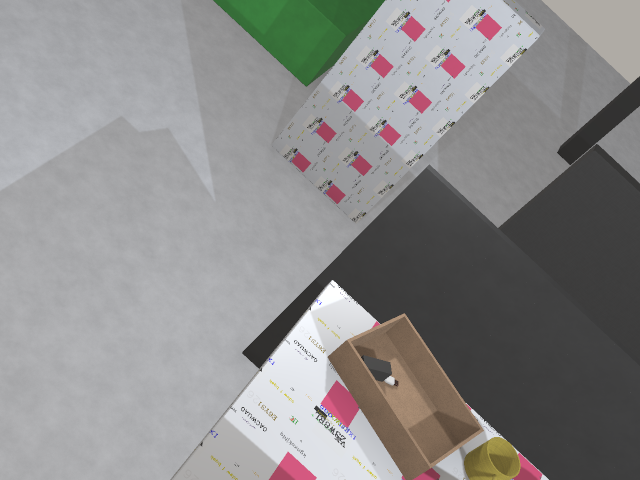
Range to the block near x=378, y=367?
Options: 8.13m | 17.19m | 3.85m | 1.82m
=> 1.82m
Looking at this photo, what's the depth of the point at x=510, y=431?
Options: 1.07m | 0.49m | 2.34m
=> 2.34m
Does the point at x=260, y=414 sit beyond the 3m mark from the camera?
Options: No | Yes
=> No
Is the separation between the point at x=353, y=65 and the camera under 2m?
Options: No | Yes
=> No
please estimate depth for the point at x=342, y=154
Options: 5.62m | 3.18m | 1.80m | 1.02m
=> 3.18m
What is the distance between the camera and the point at x=346, y=384?
Options: 1.79m | 3.29m | 6.04m | 0.98m
=> 1.79m
